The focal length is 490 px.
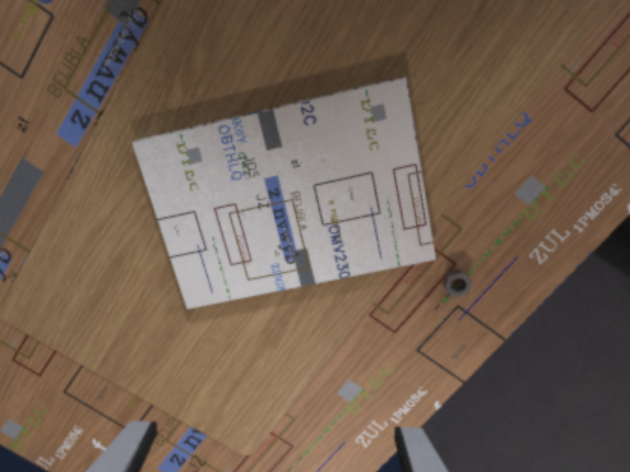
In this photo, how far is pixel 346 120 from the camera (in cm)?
35.5

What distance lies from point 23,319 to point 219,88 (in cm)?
26.6

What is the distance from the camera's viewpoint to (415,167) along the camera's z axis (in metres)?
0.365

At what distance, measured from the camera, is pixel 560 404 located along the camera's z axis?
2.332 ft

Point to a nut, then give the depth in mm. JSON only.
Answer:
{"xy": [462, 287], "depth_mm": 401}

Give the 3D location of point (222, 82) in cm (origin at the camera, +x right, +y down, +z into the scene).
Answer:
(-6.9, -11.3, 35.7)

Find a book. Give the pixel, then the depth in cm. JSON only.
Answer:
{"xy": [290, 195], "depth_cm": 37.3}

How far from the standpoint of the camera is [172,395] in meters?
0.442

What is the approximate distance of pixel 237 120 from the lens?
356 mm

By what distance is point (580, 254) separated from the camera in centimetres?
39.6

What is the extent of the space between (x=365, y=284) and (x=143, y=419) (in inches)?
9.62

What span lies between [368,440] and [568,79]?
0.346m

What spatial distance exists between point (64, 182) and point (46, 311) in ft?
0.387

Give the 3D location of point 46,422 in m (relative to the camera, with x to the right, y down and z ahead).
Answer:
(-0.253, 0.176, 0.455)

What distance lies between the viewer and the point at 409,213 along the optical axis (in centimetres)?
37.6

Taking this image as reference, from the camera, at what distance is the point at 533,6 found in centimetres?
33.9
